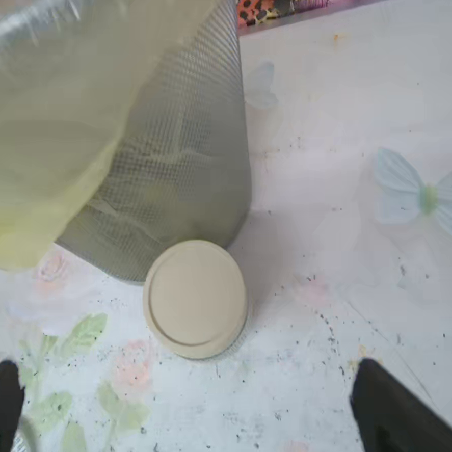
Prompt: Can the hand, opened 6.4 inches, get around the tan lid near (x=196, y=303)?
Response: yes

